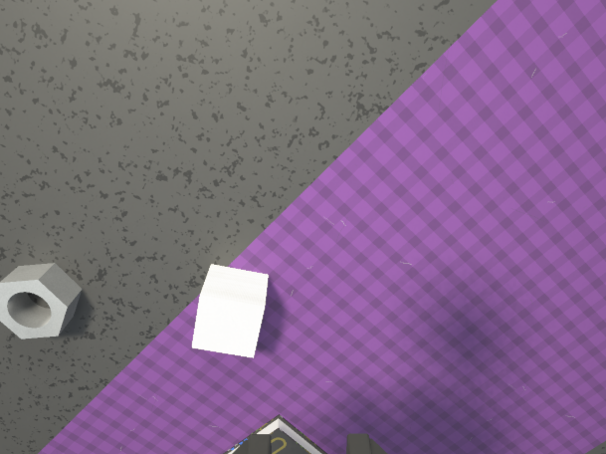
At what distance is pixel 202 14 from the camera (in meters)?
0.19

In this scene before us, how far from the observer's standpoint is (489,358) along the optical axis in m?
0.26

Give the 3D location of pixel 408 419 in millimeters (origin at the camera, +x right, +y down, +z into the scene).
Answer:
(63, 116, 276)

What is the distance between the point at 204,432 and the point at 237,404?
0.099 ft

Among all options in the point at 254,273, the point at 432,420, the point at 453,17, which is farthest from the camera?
the point at 432,420

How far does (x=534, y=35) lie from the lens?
19.1cm

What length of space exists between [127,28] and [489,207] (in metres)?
0.18

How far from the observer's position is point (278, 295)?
240mm

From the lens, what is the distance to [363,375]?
10.31 inches

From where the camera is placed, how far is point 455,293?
24.1cm

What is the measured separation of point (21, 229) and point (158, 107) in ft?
0.31

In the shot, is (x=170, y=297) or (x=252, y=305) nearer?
(x=252, y=305)

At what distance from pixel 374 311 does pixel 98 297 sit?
14.5 cm

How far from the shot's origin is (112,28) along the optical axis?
0.618ft

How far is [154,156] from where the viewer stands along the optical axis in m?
0.21

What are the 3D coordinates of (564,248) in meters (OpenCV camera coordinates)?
(0.133, 0.011, 0.232)

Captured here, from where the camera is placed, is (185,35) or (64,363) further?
(64,363)

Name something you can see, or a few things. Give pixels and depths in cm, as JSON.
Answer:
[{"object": "nut", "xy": [29, 312], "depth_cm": 23.3}, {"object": "cube", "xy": [230, 311], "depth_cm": 20.8}]
